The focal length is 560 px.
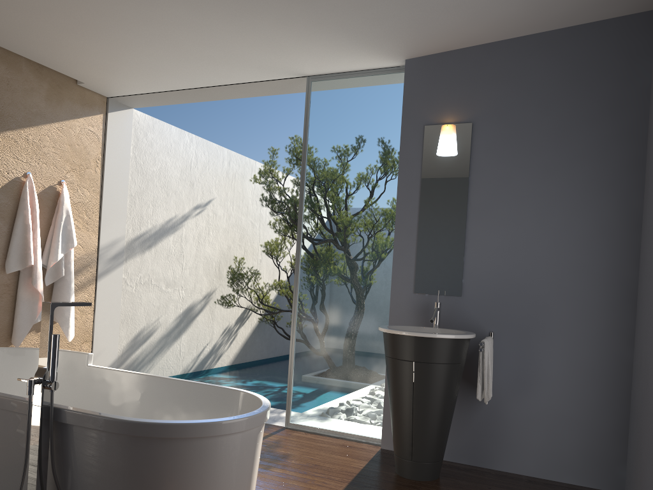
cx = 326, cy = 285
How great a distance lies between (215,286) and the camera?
300 inches

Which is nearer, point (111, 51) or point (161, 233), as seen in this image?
point (111, 51)

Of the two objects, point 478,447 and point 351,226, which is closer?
point 478,447

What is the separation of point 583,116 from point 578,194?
0.53 meters

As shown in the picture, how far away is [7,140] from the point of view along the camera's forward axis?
4.80 m

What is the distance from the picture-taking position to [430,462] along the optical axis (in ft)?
12.0

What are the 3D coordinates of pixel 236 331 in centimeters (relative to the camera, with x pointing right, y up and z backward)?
(-130, -66, -817)

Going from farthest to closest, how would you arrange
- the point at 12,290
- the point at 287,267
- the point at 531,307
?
the point at 287,267, the point at 12,290, the point at 531,307

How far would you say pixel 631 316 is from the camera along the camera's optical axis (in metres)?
3.67

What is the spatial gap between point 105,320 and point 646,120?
5.13 m

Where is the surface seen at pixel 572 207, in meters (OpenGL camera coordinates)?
(1.67, 0.53, -3.83)

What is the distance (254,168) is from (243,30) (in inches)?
172

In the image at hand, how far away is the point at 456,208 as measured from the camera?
13.6ft

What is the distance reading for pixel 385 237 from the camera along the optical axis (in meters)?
4.50

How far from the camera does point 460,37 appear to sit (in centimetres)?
400

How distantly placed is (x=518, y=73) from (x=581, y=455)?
267 cm

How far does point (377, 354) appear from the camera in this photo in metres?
4.50

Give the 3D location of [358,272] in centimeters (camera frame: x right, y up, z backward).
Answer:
(26, 11, -459)

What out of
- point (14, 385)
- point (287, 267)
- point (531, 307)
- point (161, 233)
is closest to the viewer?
point (14, 385)

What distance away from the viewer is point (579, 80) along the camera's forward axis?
3831 millimetres

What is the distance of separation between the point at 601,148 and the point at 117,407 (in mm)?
3521

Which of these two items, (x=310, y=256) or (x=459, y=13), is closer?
(x=459, y=13)

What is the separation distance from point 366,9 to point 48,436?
304cm
